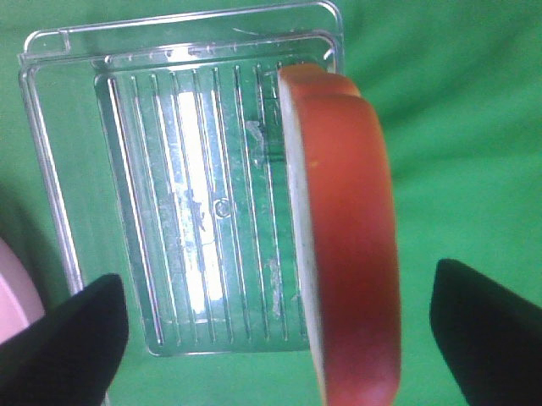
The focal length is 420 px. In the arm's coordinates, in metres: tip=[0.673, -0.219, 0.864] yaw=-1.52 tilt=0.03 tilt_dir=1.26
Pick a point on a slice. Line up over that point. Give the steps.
Slice: at (340, 181)
Where the gripper would land: (272, 167)
Offset right in the image ≈ 0.014 m
Offset up in the image ≈ 0.041 m (measured in the arm's xy plane; from this camera angle, the point appears below the landing spot)
Image right, in the arm's axes = (cos(yaw), sin(yaw)) = (cos(-1.52), sin(-1.52)) = (0.051, -0.999)
Image up, in the arm's axes = (-sin(yaw), cos(yaw)) = (0.999, 0.051)
Move = offset right × image right + offset up × image up = 0.014 × (0.051, -0.999) + 0.041 × (0.999, 0.051) = (0.042, -0.012) m
New position = tip + move = (0.673, -0.219) + (0.042, -0.012) = (0.715, -0.231) m
Length of the move = √(0.042² + (-0.012)²) = 0.044 m
Lined up to begin with (within 0.02 m)? 0.044 ≥ 0.02, so no
